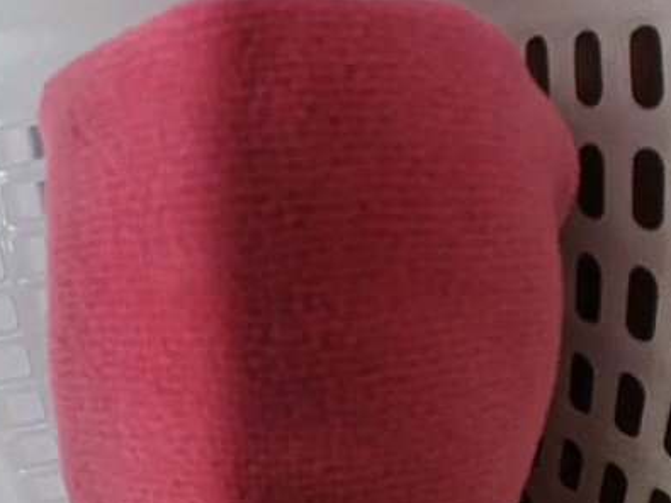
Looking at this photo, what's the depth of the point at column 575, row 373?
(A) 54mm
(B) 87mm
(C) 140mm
(B)
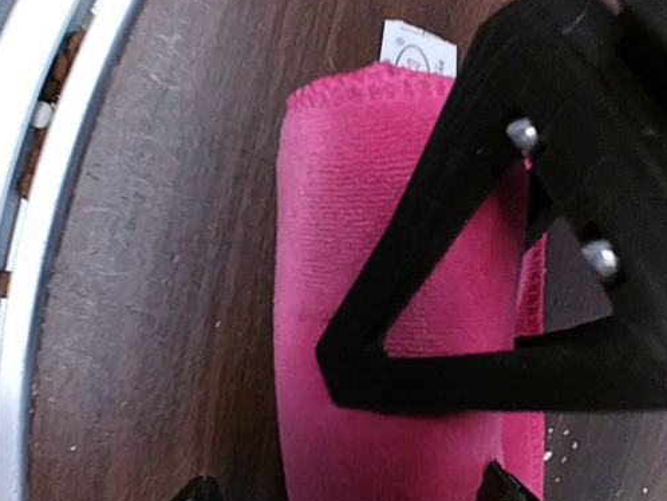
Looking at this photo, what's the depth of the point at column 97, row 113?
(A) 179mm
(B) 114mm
(B)
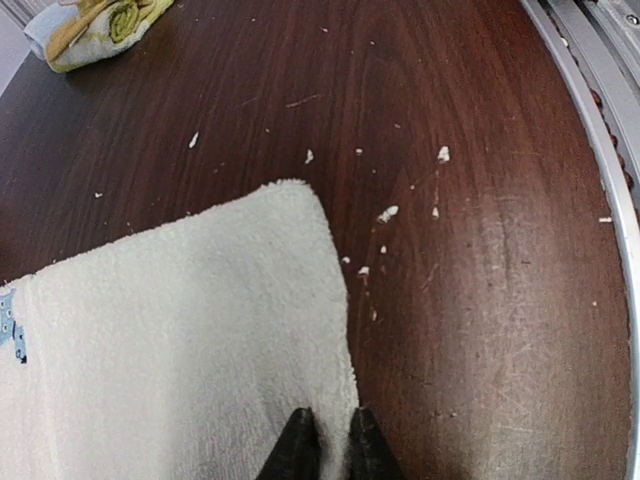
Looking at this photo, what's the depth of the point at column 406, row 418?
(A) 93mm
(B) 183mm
(A)
